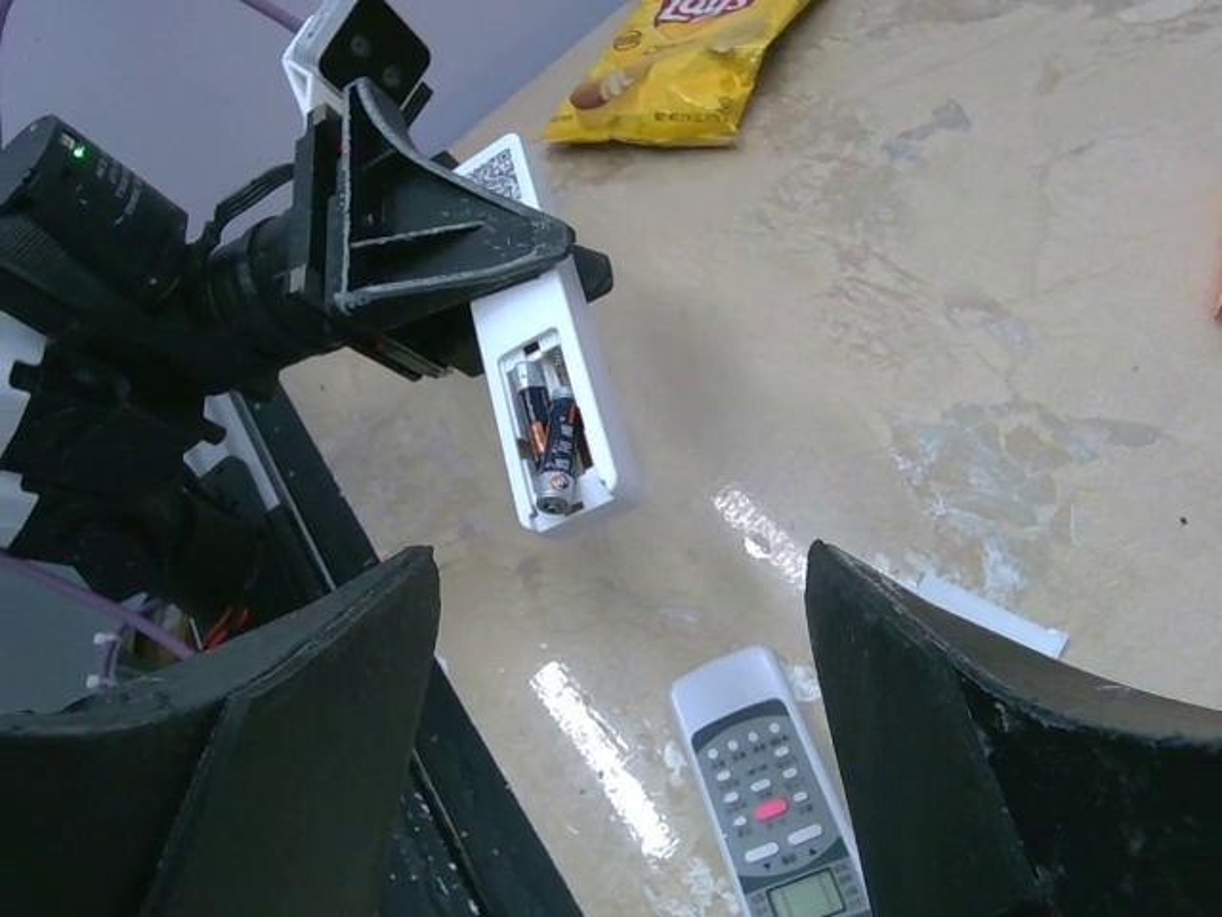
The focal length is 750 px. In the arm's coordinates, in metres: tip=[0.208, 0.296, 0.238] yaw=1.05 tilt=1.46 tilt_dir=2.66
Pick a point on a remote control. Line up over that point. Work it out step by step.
Remote control: pixel (766, 784)
Where the gripper would land: (797, 767)
Error right in the image ≈ -0.013 m
Error up in the image ≈ -0.006 m
Image right, in the arm's axes = (cos(yaw), sin(yaw)) = (cos(1.05), sin(1.05)) = (0.498, 0.867)
Image up, in the arm's axes = (-sin(yaw), cos(yaw)) = (-0.867, 0.498)
Move = error right · image right + error up · image up = -0.013 · (0.498, 0.867) + (-0.006) · (-0.867, 0.498) = (-0.001, -0.014) m
Target = tip + move = (0.208, 0.296) + (-0.001, -0.014) = (0.207, 0.282) m
Distance to move = √((-0.001)² + (-0.014)²) = 0.014 m
Lined up before moving (within 0.02 m)? 0.014 < 0.02, so yes
